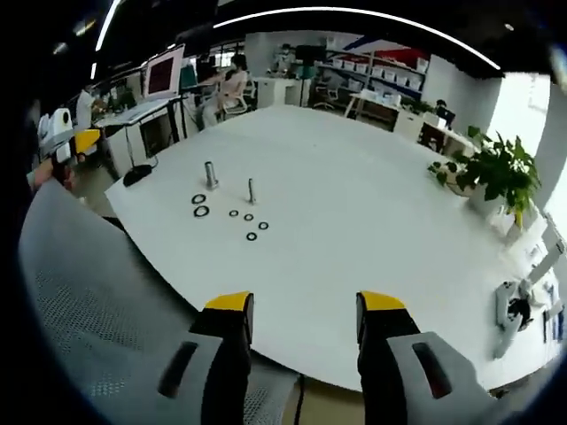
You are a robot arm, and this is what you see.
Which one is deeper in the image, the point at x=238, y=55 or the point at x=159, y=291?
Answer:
the point at x=238, y=55
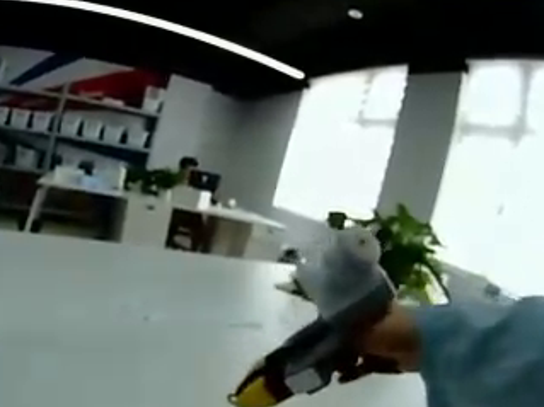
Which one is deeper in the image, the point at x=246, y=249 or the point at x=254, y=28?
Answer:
the point at x=254, y=28
